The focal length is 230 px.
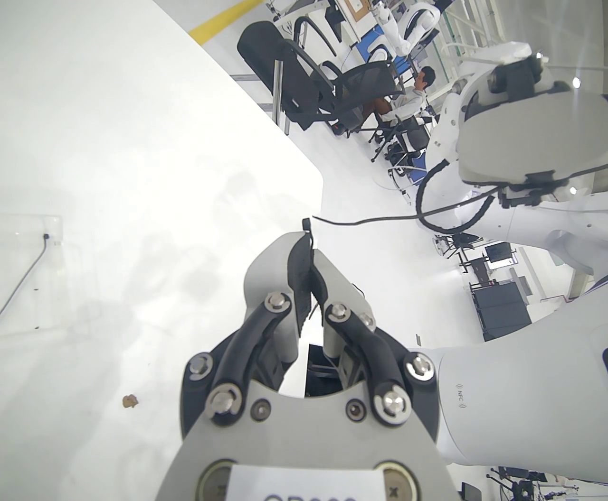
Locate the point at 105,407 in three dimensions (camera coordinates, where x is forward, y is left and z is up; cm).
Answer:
(18.7, 18.2, -14.0)

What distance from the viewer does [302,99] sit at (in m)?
1.041

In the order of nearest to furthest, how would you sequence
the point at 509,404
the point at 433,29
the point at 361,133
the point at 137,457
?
the point at 137,457
the point at 509,404
the point at 433,29
the point at 361,133

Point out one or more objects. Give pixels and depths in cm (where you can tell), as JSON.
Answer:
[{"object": "zip tie", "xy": [307, 224]}, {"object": "small brown crumb", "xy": [129, 402], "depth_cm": 20.2}]

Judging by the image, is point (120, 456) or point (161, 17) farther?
point (161, 17)

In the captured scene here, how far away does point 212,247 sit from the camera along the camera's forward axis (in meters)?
0.319

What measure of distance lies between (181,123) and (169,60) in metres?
0.125

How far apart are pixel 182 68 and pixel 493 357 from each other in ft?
2.404

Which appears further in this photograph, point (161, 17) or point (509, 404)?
point (161, 17)

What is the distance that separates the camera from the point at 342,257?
205.7 centimetres

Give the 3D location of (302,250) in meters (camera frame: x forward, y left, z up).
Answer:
(0.118, 0.003, 0.000)

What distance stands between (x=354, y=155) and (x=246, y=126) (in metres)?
2.879

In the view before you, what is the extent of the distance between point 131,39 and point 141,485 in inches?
21.98

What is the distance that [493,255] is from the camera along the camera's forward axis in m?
4.652

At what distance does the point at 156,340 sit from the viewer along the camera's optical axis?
9.24 inches

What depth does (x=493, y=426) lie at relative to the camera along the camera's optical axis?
323 millimetres

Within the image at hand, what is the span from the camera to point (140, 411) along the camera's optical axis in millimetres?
206

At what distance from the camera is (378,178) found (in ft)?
11.417
